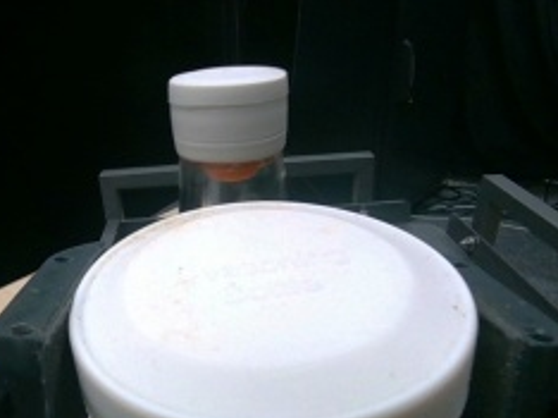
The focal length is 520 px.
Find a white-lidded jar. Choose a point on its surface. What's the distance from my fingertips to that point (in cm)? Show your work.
Where the fingertips would meet: at (247, 286), depth ≈ 11.2 cm
White-lidded jar: at (275, 318), depth ≈ 7.2 cm
Forward = object depth − fingertip depth = 7.2 − 11.2 = -4.0 cm
Right of the fingertips ≈ 0.1 cm
Down from the fingertips ≈ 0.2 cm
Straight-line distance = √(forward² + right² + down²) = √((-4.0)² + 0.1² + 0.2²) = 4.0 cm
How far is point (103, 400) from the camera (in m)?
0.064
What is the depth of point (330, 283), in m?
0.078
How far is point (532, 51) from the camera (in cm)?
181.6
